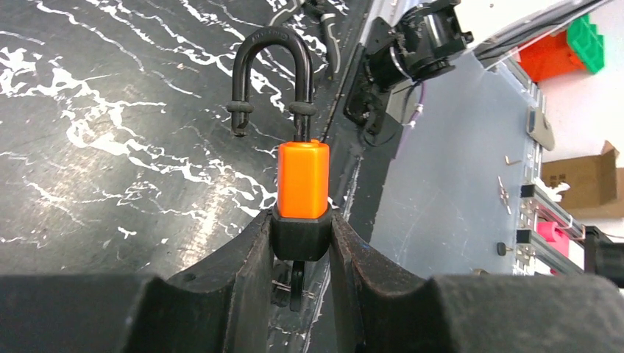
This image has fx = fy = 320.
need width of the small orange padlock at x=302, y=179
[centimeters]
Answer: 1.8 centimeters
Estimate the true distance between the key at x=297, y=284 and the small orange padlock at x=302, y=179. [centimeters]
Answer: 4.4 centimeters
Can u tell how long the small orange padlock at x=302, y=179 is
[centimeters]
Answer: 2.7 centimeters
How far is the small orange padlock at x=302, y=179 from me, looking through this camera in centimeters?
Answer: 10.9 centimeters
